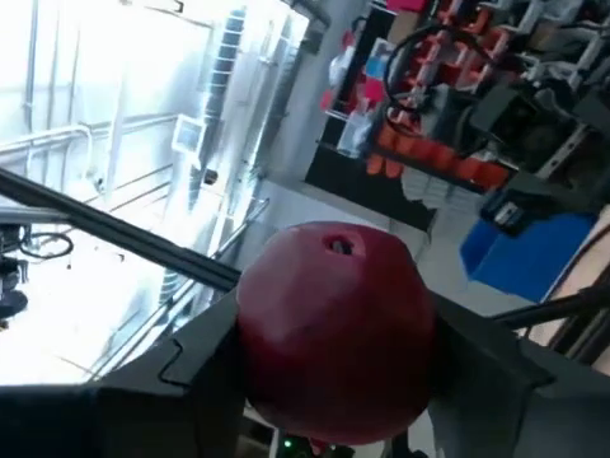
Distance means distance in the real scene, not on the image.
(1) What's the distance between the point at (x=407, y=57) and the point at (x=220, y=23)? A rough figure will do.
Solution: 2.5 metres.
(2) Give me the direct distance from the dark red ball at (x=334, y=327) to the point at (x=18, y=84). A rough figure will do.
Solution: 3.2 metres.
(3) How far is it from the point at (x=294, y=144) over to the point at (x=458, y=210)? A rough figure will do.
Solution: 3.1 metres.
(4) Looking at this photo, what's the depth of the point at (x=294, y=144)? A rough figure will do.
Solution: 5.4 metres.
